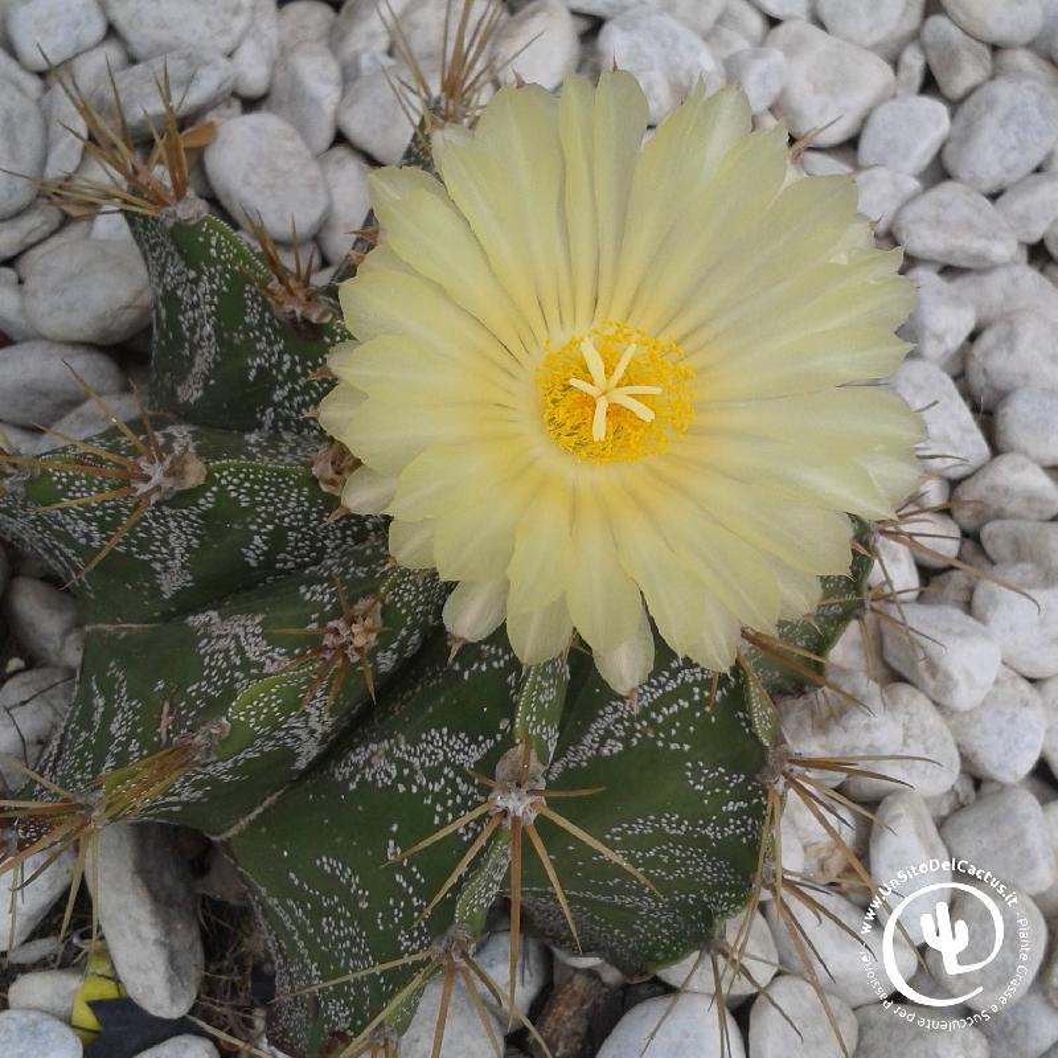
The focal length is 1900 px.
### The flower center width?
2.0 cm

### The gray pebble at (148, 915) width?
1.6 cm

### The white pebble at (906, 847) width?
1.3 cm

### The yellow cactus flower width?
7.3 cm

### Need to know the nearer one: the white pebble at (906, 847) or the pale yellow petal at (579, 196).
The pale yellow petal

